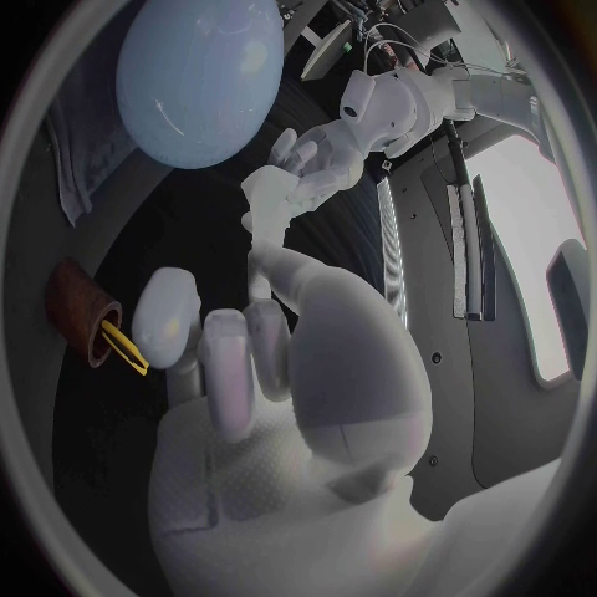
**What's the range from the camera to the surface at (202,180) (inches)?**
24.7 inches.

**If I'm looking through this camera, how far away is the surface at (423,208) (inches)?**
62.1 inches or so.

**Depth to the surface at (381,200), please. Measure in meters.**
Its depth is about 2.224 meters.

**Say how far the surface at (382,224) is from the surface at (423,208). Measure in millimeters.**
Best guess: 594 millimeters.

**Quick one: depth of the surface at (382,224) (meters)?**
Roughly 2.042 meters from the viewpoint.

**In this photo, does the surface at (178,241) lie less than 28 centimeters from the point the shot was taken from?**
no

